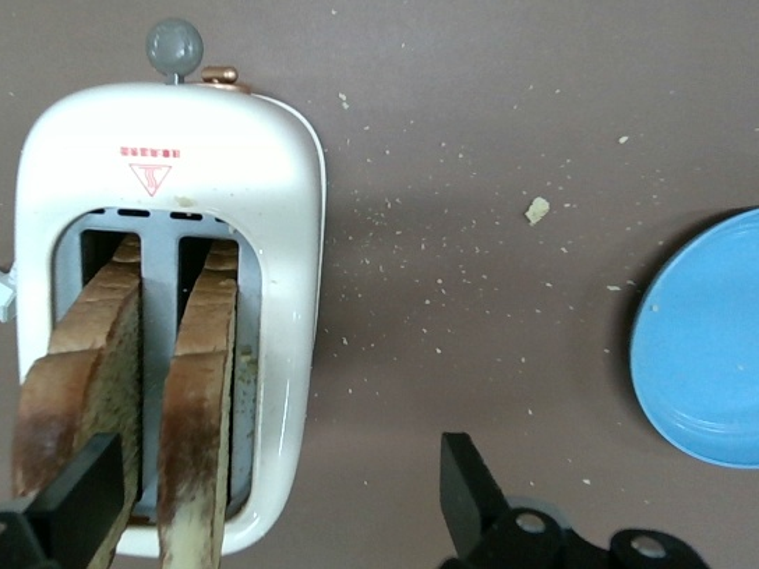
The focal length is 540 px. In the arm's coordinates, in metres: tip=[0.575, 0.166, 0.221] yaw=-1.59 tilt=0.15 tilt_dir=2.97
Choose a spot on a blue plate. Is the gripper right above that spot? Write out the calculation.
Blue plate: pixel (695, 338)
Spot straight below the gripper: (297, 344)
Gap right in the image ~ 0.283 m
Gap up in the image ~ -0.070 m
Image right, in the arm's axes = (cos(yaw), sin(yaw)) = (cos(-1.59), sin(-1.59)) = (-0.019, -1.000)
Image up, in the arm's axes = (-sin(yaw), cos(yaw)) = (1.000, -0.019)
Move = gap right * image right + gap up * image up = 0.283 * (-0.019, -1.000) + (-0.070) * (1.000, -0.019) = (-0.075, -0.282) m
New position = tip + move = (0.575, 0.166) + (-0.075, -0.282) = (0.500, -0.116) m
Distance to move = sqrt((-0.075)**2 + (-0.282)**2) = 0.292 m
Lined up (within 0.02 m)? 0.292 >= 0.02, so no
